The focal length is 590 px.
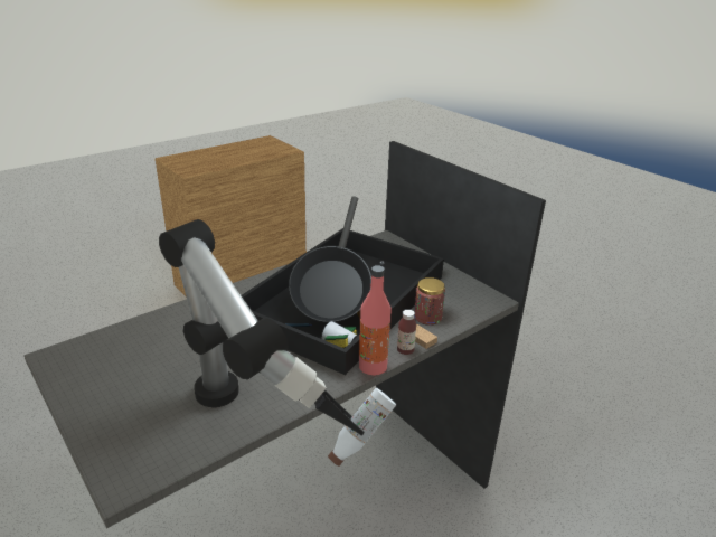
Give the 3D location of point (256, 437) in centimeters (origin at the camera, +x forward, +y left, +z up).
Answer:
(133.6, 23.1, -38.7)

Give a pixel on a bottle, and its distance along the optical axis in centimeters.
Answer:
[363,422], 110.7 centimeters

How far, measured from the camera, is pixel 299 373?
41.99 inches

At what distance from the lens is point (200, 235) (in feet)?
4.130

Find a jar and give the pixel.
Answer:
(430, 301)

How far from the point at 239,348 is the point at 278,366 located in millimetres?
79

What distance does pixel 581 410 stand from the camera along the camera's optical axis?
2.679 m

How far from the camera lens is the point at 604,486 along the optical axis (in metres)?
2.311

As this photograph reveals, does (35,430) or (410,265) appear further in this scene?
(35,430)

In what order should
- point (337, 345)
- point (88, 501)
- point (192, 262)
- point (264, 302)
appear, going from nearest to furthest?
point (192, 262) < point (337, 345) < point (264, 302) < point (88, 501)

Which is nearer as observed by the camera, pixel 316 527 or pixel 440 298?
pixel 440 298

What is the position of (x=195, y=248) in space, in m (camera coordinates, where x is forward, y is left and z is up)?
(1.219, 0.339, 0.041)

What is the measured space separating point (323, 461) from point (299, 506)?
230 mm

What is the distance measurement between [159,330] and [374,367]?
0.636m

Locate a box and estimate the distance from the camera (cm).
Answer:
(424, 337), 164.9 cm

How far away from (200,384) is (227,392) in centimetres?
7.5

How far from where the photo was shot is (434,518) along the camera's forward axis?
7.093 feet

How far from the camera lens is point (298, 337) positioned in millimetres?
1570

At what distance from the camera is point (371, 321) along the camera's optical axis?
1.451 m

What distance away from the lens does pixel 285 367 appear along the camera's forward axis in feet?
3.475
